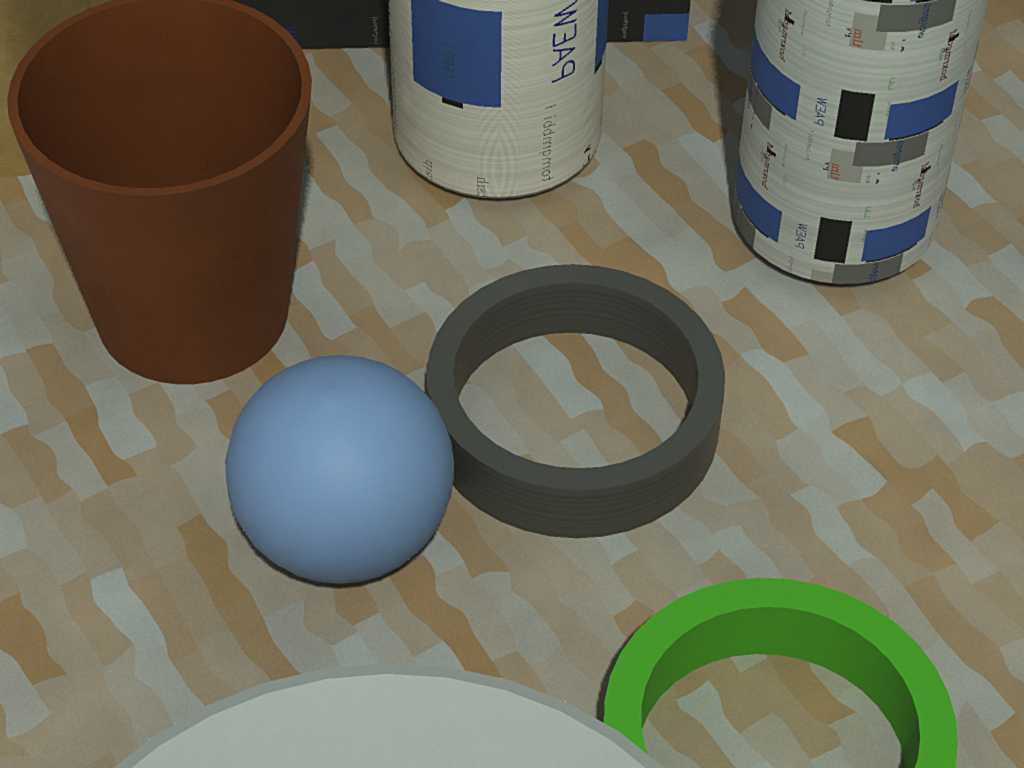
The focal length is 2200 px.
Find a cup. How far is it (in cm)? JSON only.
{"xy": [162, 126], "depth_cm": 71.3}
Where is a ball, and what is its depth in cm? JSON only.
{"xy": [339, 469], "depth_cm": 61.1}
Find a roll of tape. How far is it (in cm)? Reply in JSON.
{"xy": [584, 312], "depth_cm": 71.7}
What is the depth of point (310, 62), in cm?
81.1
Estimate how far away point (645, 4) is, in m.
0.806
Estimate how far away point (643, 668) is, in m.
0.612
